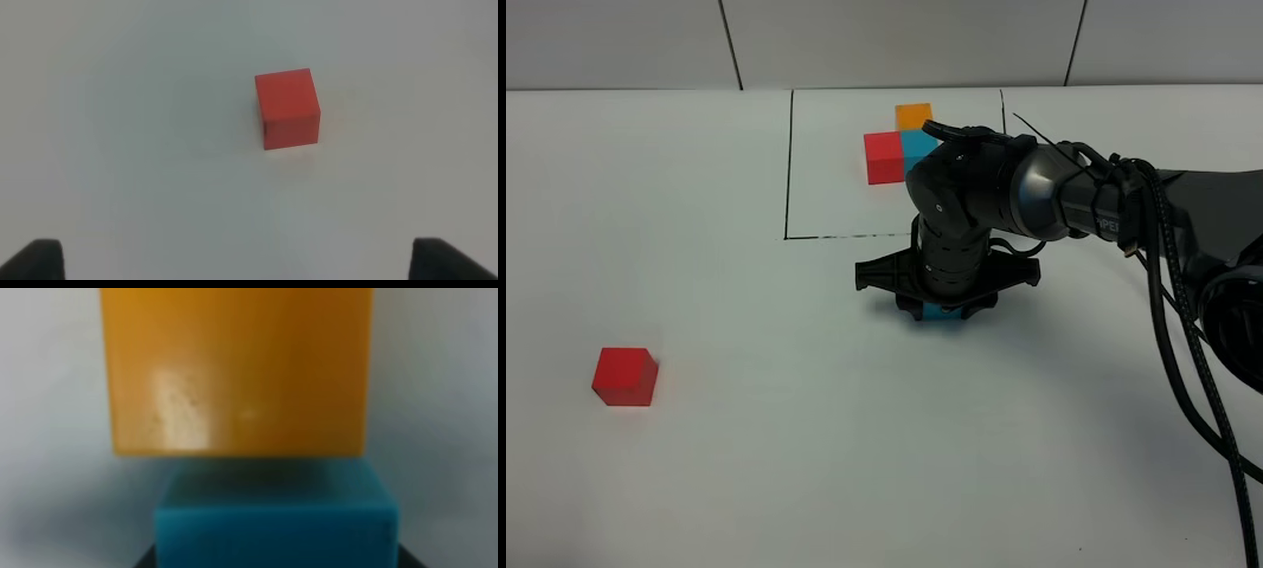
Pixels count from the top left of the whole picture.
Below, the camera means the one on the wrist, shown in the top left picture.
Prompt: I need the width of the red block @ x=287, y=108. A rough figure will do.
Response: The true width of the red block @ x=287, y=108 is 4 centimeters.

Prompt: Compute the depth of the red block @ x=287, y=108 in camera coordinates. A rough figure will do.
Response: The range from the camera to the red block @ x=287, y=108 is 34 centimeters.

